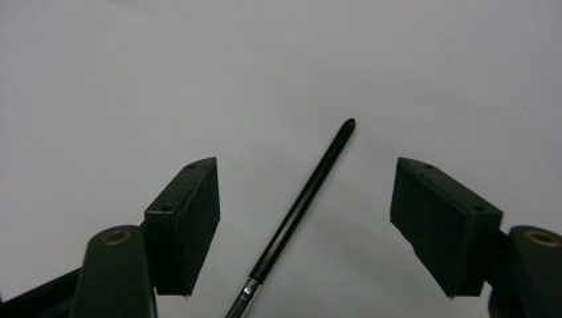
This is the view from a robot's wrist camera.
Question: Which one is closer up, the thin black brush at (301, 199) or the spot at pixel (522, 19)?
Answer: The thin black brush at (301, 199)

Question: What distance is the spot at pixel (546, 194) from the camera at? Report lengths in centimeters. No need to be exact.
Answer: 15cm

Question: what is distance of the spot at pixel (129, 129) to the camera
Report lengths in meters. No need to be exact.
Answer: 0.17m

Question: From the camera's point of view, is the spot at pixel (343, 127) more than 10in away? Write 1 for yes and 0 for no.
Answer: 0

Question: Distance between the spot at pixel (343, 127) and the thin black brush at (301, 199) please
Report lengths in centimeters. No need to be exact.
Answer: 5cm

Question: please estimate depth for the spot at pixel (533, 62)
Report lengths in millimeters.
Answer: 190mm

